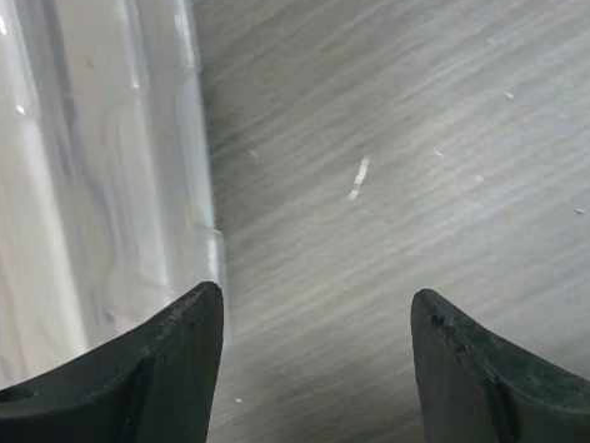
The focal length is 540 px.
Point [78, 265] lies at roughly 16.1 centimetres from the camera.
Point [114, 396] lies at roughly 7.4 centimetres from the camera.
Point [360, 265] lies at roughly 29.4 centimetres from the camera.
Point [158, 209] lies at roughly 22.3 centimetres from the camera.
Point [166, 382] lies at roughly 9.7 centimetres from the camera.
